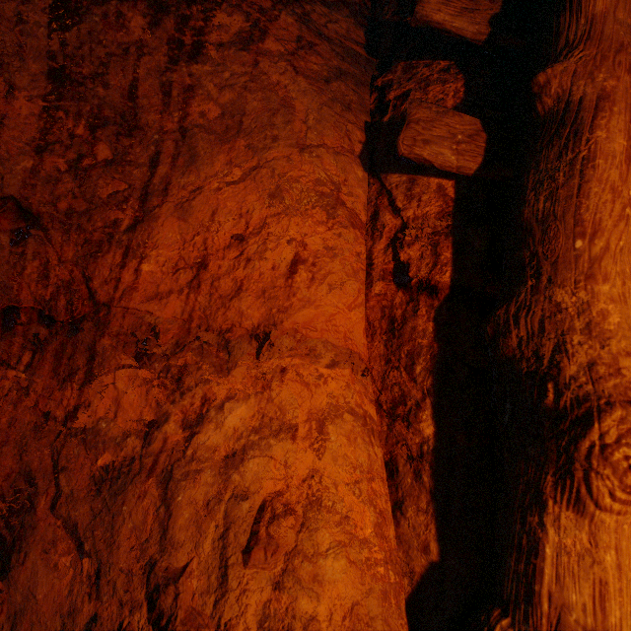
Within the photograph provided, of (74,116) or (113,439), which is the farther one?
(74,116)

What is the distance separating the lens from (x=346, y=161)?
4.87ft

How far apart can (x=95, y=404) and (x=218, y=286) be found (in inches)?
26.9

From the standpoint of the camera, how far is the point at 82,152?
1470mm

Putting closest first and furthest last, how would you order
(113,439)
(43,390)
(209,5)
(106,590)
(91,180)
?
(106,590), (113,439), (43,390), (91,180), (209,5)

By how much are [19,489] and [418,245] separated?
1870mm

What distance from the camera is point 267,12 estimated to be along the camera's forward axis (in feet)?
5.38

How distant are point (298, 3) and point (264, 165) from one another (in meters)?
1.15

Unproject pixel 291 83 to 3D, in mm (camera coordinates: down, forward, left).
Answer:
(-1123, 1525, 117)

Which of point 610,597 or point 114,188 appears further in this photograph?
point 114,188

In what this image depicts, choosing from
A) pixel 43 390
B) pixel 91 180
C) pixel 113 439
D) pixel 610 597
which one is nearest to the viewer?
pixel 610 597

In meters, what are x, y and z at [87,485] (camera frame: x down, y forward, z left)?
(0.63, 1.16, 0.84)

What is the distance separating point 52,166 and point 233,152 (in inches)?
32.8

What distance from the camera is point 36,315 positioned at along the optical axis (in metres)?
1.41

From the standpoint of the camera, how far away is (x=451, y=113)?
1.25 meters

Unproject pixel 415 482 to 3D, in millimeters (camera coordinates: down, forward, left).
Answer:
(566, 1068, -339)

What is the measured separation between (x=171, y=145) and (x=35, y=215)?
68 centimetres

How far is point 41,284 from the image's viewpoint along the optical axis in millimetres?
1417

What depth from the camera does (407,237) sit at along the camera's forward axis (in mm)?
1317

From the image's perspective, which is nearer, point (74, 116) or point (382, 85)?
point (74, 116)

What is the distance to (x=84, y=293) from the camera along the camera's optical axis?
1.38m

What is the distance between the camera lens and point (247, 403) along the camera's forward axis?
115 centimetres

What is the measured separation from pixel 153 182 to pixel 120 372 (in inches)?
33.8
